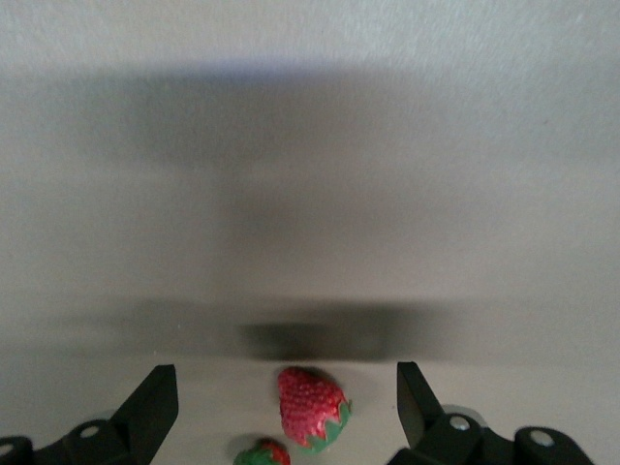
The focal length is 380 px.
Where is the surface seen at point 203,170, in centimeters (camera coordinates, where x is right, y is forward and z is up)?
(-4.1, 14.1, 2.4)

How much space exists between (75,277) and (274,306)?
90 mm

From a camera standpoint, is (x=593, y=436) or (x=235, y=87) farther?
(x=593, y=436)

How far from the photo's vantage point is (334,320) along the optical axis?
16.7 cm

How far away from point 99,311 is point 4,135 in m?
0.082

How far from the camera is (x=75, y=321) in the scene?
175 millimetres

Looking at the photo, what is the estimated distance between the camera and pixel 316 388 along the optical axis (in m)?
0.168

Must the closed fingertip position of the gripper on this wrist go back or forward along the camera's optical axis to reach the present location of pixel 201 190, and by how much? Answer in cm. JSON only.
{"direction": "back", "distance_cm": 1.9}

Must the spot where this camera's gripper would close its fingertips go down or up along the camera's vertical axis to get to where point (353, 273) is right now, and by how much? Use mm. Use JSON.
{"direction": "up", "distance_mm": 43}

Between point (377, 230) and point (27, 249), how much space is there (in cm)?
14.9

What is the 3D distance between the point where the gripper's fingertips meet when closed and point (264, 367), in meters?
0.022

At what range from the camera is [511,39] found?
11.7cm

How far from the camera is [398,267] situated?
0.154m

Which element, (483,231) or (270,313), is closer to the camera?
(483,231)

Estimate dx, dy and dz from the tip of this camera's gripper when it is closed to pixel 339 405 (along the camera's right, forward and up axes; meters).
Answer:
(0.023, 0.002, -0.016)

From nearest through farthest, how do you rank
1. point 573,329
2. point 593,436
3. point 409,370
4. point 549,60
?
point 549,60 < point 409,370 < point 573,329 < point 593,436

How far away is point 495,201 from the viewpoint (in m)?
0.139

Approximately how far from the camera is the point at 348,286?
159 mm

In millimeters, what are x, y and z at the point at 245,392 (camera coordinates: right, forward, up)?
(-34, 188, -80)

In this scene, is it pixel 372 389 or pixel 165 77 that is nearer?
pixel 165 77

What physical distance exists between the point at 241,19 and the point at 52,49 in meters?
0.066

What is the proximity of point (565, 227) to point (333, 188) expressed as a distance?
0.090m

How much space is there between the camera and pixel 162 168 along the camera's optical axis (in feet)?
0.465

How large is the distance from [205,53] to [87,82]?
44 millimetres

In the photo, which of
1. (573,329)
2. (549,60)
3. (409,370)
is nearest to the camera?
(549,60)

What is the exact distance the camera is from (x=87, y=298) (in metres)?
0.170

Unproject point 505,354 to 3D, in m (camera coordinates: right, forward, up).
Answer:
(0.087, 0.168, -0.054)
